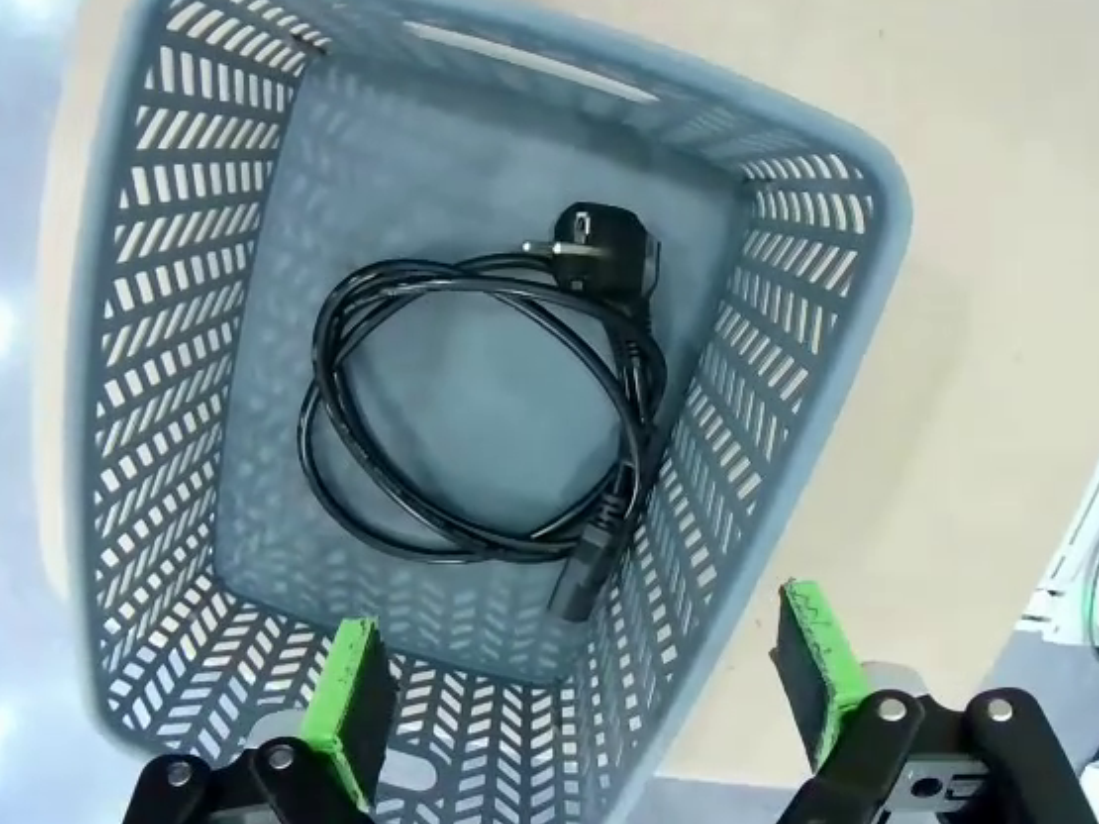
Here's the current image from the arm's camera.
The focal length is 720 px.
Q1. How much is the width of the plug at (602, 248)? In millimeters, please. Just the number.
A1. 44

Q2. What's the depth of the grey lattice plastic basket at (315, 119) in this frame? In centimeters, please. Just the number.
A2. 27.3

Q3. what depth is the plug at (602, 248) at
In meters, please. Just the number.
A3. 0.261

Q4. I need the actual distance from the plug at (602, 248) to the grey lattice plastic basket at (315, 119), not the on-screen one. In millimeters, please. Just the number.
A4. 135

